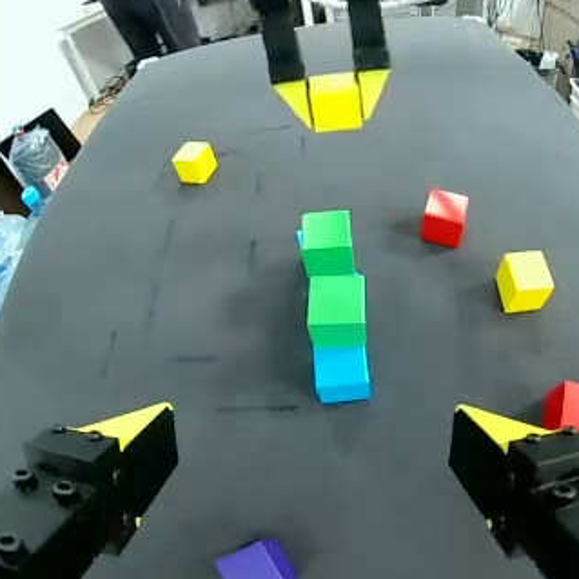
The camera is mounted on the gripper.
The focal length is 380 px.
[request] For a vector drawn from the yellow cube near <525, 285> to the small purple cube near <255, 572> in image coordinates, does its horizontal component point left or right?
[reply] left
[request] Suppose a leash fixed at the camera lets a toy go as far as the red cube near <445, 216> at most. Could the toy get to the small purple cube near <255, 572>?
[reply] yes
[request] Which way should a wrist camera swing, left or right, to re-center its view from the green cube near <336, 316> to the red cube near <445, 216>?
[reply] right
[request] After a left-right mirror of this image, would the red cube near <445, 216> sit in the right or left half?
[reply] left
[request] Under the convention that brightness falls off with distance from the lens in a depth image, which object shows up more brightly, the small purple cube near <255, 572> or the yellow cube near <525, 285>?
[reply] the small purple cube
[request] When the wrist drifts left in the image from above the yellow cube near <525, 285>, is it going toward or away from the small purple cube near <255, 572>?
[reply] toward
